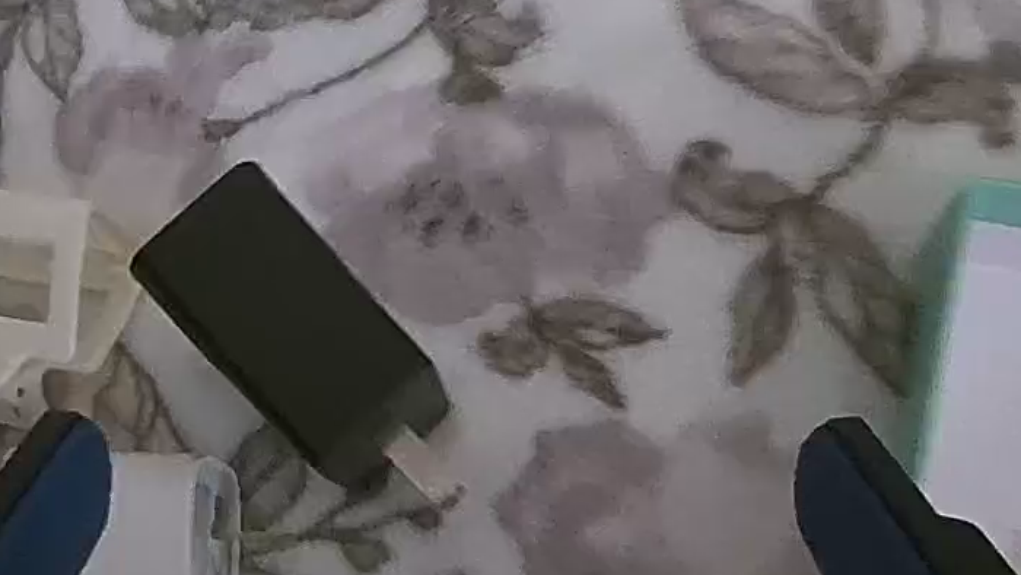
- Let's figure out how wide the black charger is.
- 2.6 cm.
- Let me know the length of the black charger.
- 7.1 cm.
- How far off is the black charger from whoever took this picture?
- 14.8 cm.
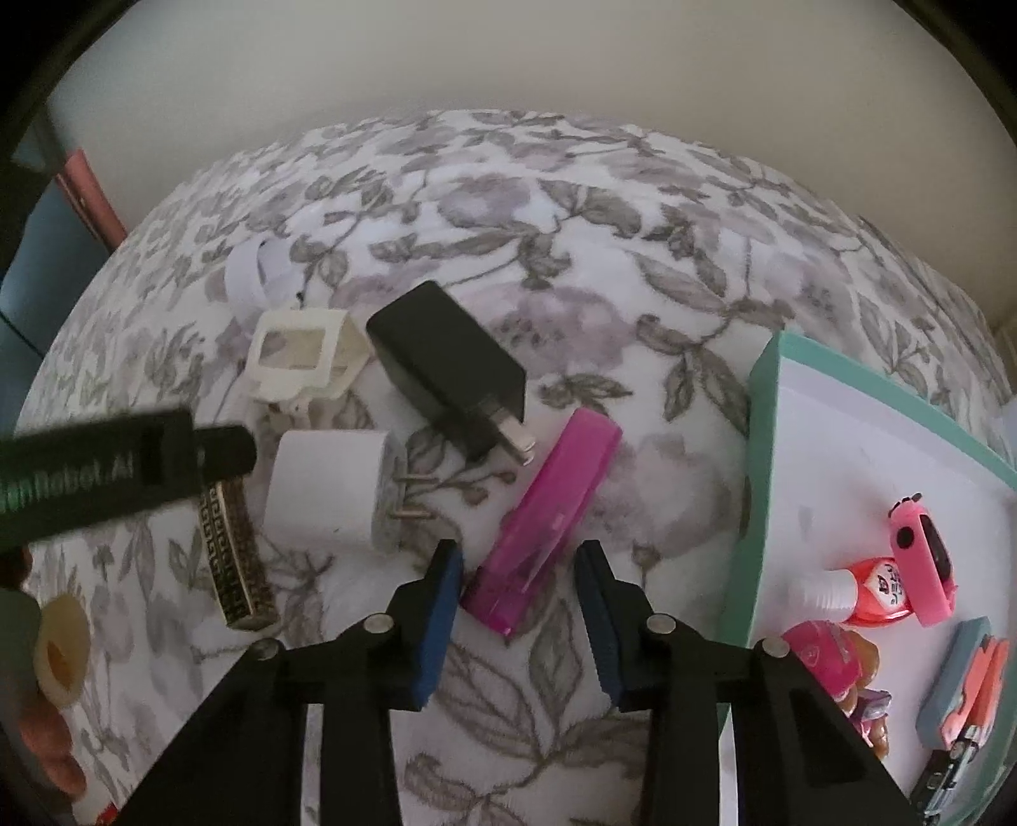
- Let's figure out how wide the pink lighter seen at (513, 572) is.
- 1.9 cm.
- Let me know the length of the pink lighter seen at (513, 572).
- 7.8 cm.
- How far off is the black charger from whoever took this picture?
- 11.4 cm.
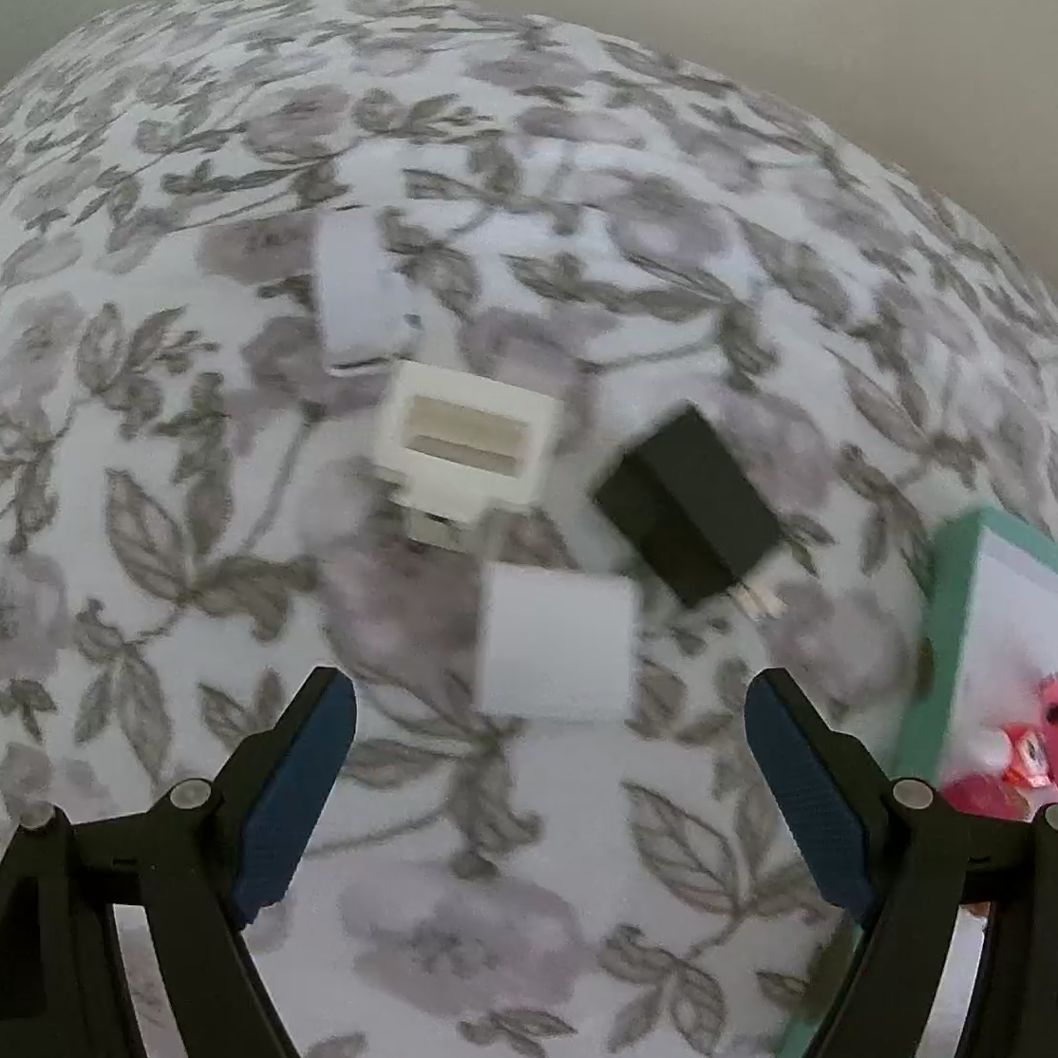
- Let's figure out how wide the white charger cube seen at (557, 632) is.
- 4.2 cm.
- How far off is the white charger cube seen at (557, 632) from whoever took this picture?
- 15.3 cm.
